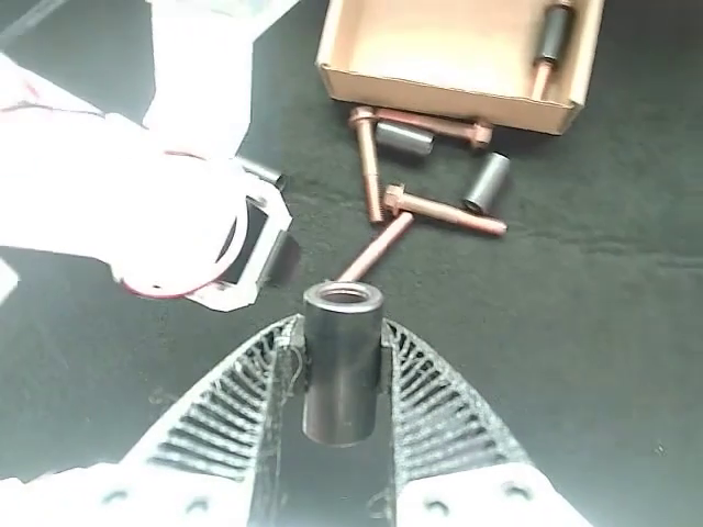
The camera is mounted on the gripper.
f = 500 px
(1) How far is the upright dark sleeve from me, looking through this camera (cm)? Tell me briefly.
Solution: Roughly 12 centimetres.
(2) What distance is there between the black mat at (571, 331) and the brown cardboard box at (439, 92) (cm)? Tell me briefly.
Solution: About 16 centimetres apart.
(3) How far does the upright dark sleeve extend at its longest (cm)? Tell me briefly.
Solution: Somewhere around 4 centimetres.
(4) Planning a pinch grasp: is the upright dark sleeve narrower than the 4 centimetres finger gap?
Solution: yes
